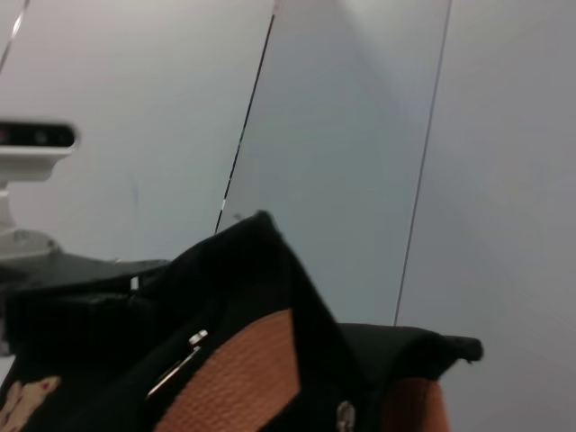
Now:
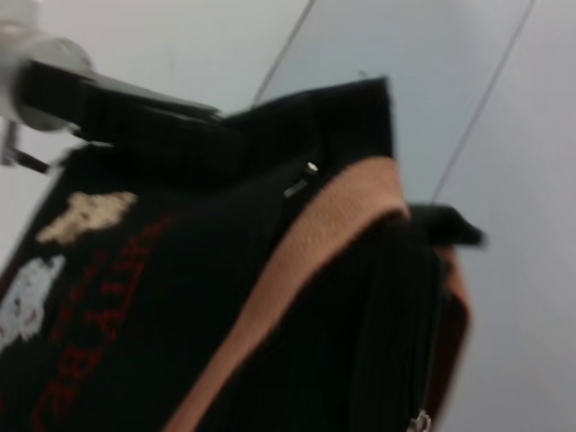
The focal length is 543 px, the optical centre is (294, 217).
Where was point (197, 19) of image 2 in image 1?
[153, 155]
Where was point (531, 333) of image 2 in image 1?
[538, 371]
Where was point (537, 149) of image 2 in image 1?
[489, 191]
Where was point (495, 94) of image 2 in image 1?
[437, 151]
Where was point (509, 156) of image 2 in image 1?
[466, 204]
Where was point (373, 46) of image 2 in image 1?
[317, 134]
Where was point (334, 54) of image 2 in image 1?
[286, 150]
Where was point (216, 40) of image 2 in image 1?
[176, 168]
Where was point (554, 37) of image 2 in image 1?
[473, 86]
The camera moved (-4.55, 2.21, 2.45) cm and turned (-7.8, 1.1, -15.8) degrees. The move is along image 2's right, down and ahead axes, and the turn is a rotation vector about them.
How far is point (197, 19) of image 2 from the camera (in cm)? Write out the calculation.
Match in image 1: (153, 155)
Lens distortion: small
Without the rotation = (153, 155) rotated by (7.8, -1.1, 15.8) degrees = (171, 40)
Shift in x = 171 − 197 = -26 px
Pixels from centre = 171 − 294 = -123 px
Depth = (focal length × move right − pixels from centre × move ahead) / shift = (543 × (-4.55) − (-123) × 2.45) / (-26) = (-2470.65 − (-301.35)) / (-26) = -2169.3 / (-26) = 83.4 cm
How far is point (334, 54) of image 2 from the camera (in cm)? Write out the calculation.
Match in image 1: (286, 150)
Lens distortion: small
Without the rotation = (286, 150) rotated by (7.8, -1.1, 15.8) degrees = (305, 73)
Shift in x = 305 − 334 = -29 px
Pixels from centre = 305 − 294 = 11 px
Depth = (focal length × move right − pixels from centre × move ahead) / shift = (543 × (-4.55) − 11 × 2.45) / (-29) = (-2470.65 − 26.95) / (-29) = -2497.6 / (-29) = 86.1 cm
